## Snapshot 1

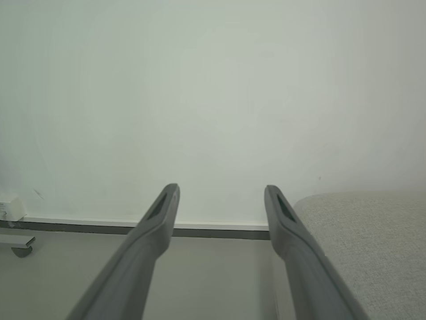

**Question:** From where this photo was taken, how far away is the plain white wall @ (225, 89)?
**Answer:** About 24.5 inches from the camera.

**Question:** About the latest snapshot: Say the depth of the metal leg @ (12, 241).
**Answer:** 29.4 inches, roughly.

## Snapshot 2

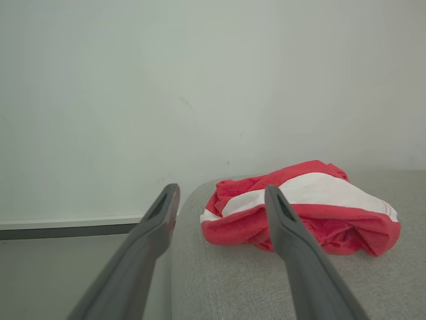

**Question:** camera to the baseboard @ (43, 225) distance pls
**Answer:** Maybe 25.2 inches.

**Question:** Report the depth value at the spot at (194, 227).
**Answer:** Approximately 12.5 inches.

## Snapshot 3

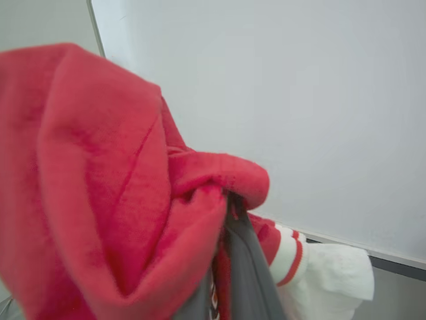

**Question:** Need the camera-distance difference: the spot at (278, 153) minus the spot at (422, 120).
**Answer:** Something like 10.0 inches.

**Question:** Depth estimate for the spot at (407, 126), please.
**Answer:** It's roughly 18.8 inches from the lens.

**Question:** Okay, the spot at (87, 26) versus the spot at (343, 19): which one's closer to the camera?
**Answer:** The closer one is the spot at (343, 19).

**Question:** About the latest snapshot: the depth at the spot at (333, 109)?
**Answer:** The spot at (333, 109) sits about 22.3 inches away.

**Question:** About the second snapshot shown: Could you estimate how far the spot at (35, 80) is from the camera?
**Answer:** 19.9 inches.

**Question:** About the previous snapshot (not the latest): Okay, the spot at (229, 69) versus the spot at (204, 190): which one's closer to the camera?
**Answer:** Closer: the spot at (204, 190)

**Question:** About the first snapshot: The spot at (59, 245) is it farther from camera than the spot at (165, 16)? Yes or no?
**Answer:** yes

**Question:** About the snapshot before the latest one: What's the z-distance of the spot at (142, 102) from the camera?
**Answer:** It's roughly 22.2 inches from the lens.

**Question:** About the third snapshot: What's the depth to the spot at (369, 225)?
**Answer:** I'd say 24.0 inches.

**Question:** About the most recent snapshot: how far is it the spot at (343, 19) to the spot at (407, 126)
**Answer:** I get 11.2 inches.

